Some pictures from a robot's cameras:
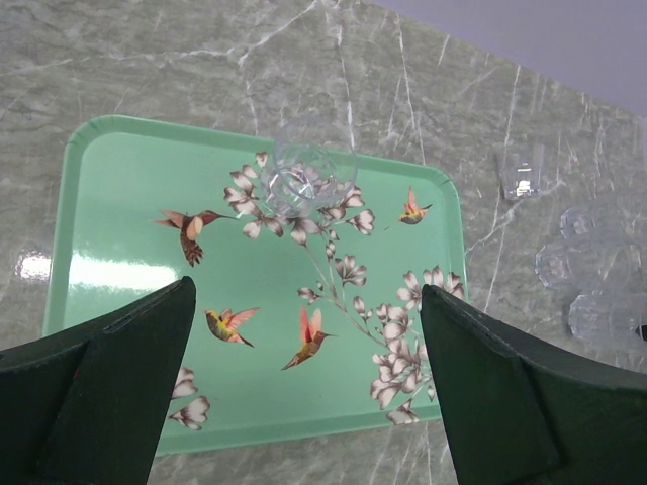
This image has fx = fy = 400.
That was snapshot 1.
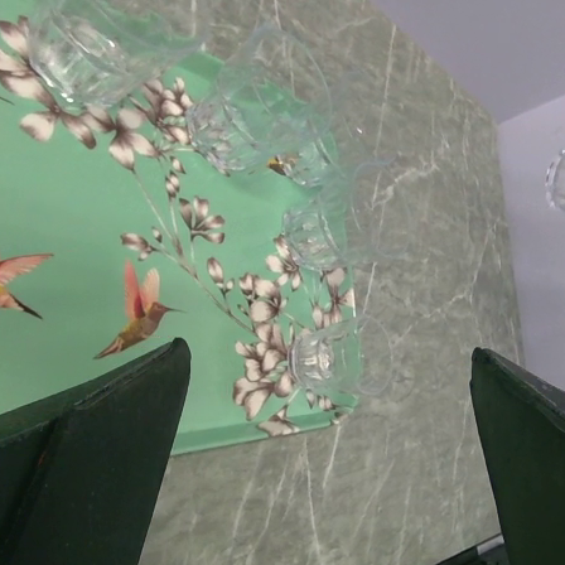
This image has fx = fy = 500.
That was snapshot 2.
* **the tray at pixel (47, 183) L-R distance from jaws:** 18.0 centimeters left
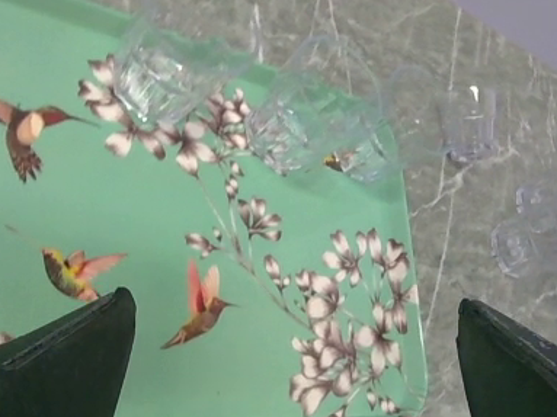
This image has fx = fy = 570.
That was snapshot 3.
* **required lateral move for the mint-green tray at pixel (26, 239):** left
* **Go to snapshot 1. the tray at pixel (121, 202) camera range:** 37.4 centimeters
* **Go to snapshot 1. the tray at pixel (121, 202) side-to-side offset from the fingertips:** 18.7 centimeters left
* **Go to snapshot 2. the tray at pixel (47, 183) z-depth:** 30.0 centimeters
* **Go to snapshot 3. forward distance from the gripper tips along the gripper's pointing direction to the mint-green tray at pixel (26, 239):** 14.0 centimeters
